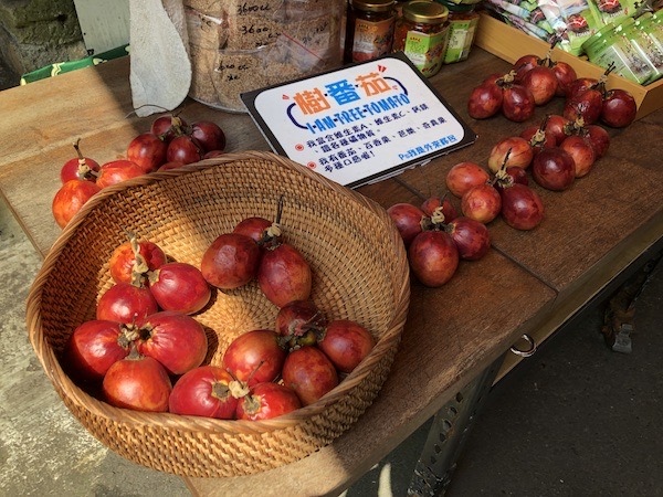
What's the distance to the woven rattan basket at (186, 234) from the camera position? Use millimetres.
About 857 mm from the camera.
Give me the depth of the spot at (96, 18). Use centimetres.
Somewhere near 146.9 cm.
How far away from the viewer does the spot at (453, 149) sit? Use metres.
Depth: 0.984 m.
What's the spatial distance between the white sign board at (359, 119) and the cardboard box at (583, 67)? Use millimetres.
Approximately 309 mm.
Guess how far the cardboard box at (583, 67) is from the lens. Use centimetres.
The depth is 107.5 cm.
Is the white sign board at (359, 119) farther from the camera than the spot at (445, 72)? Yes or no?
no
